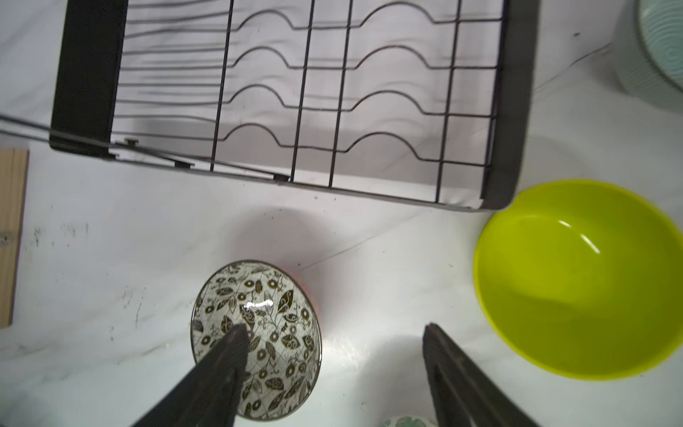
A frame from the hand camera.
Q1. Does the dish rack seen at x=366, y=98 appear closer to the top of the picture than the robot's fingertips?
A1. Yes.

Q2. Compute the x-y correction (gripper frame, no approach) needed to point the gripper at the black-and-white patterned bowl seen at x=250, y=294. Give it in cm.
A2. To center the black-and-white patterned bowl seen at x=250, y=294 on the tool axis, the gripper moves 8.0 cm left and 9.7 cm down.

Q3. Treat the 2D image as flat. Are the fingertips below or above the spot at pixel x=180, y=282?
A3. The fingertips appear below the spot at pixel x=180, y=282 in the 2D image.

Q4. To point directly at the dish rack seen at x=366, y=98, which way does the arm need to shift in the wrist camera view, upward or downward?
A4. To aim directly at the dish rack, the end effector must shift, in its own camera frame, up.

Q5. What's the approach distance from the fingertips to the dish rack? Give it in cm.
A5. Counting only the direction the gripper points, the dish rack is ahead of the jaw tips by 17.3 cm.

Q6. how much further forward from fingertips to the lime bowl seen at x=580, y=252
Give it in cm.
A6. The axial distance from the jaws to the lime bowl seen at x=580, y=252 is 7.8 cm.

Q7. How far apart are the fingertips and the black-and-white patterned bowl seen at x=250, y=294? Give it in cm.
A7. Distance from the claw tips to the black-and-white patterned bowl seen at x=250, y=294 is estimated at 17.1 cm.

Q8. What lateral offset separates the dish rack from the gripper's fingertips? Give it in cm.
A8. The left-right offset of the dish rack with respect to the end effector is 3.4 cm right.

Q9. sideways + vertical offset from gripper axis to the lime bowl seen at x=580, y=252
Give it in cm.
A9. Aligning the claw with the lime bowl seen at x=580, y=252 in the tool frame takes 18.4 cm right and 2.2 cm down.

